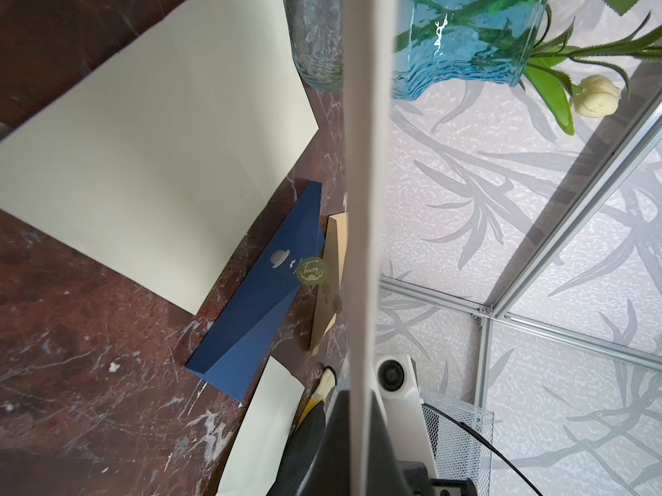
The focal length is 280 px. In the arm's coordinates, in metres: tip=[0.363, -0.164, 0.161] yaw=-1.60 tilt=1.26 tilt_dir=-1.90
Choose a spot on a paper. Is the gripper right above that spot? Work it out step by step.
Paper: pixel (147, 168)
Going straight down, the gripper lands at: (57, 289)
Gap right in the image ≈ 0.064 m
Gap up in the image ≈ 0.026 m
Image right, in the arm's axes = (cos(yaw), sin(yaw)) = (cos(-1.60), sin(-1.60)) = (-0.029, -1.000)
Image up, in the arm's axes = (-sin(yaw), cos(yaw)) = (1.000, -0.029)
Move = gap right × image right + gap up × image up = 0.064 × (-0.029, -1.000) + 0.026 × (1.000, -0.029) = (0.024, -0.065) m
Goal = tip + move = (0.363, -0.164) + (0.024, -0.065) = (0.387, -0.229) m
Distance to move = √(0.024² + (-0.065)²) = 0.069 m
Lined up (within 0.02 m)? 0.069 ≥ 0.02, so no
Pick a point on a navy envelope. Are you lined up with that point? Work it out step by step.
Navy envelope: pixel (266, 293)
Going straight down, the gripper lands at: (57, 289)
Gap right in the image ≈ 0.089 m
Gap up in the image ≈ -0.099 m
Image right, in the arm's axes = (cos(yaw), sin(yaw)) = (cos(-1.60), sin(-1.60)) = (-0.029, -1.000)
Image up, in the arm's axes = (-sin(yaw), cos(yaw)) = (1.000, -0.029)
Move = gap right × image right + gap up × image up = 0.089 × (-0.029, -1.000) + (-0.099) × (1.000, -0.029) = (-0.102, -0.086) m
Goal = tip + move = (0.363, -0.164) + (-0.102, -0.086) = (0.261, -0.250) m
Distance to move = √((-0.102)² + (-0.086)²) = 0.133 m
Lined up (within 0.02 m)? 0.133 ≥ 0.02, so no
